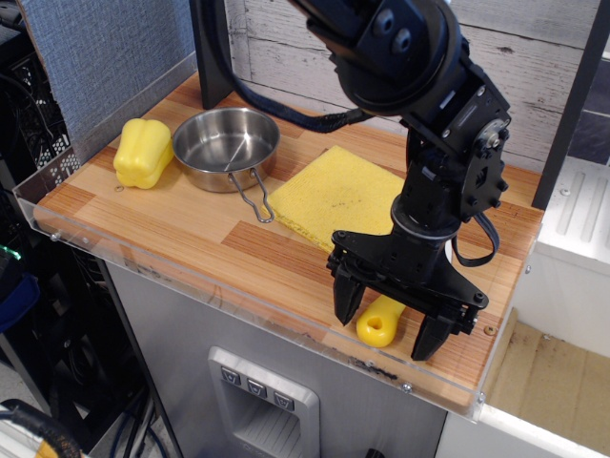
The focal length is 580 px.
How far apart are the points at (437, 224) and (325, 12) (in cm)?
16.1
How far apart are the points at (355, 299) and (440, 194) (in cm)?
11.9
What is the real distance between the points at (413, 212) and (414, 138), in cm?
4.1
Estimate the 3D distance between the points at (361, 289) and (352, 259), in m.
0.036
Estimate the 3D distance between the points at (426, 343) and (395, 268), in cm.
5.9
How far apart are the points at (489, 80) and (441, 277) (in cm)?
14.5
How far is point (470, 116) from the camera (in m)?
0.250
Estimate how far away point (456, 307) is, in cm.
35.2
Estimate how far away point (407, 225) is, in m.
0.317
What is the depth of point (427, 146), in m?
0.319
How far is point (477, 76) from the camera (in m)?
0.242
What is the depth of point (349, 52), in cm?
19.5
